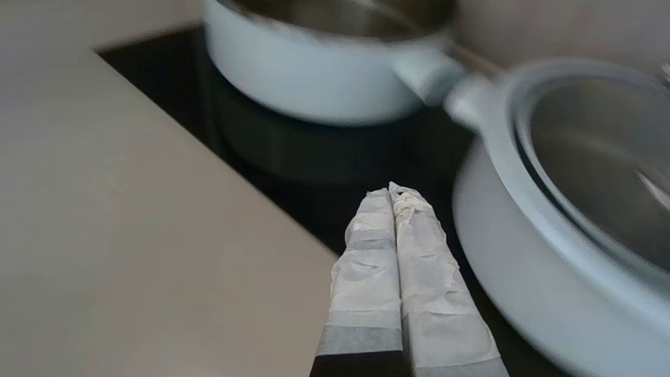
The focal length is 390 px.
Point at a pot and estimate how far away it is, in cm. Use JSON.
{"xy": [338, 61], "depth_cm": 39.8}
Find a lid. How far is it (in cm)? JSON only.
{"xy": [610, 132], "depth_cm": 41.7}
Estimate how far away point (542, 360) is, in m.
0.33
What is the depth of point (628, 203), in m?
0.42
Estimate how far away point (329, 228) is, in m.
0.38
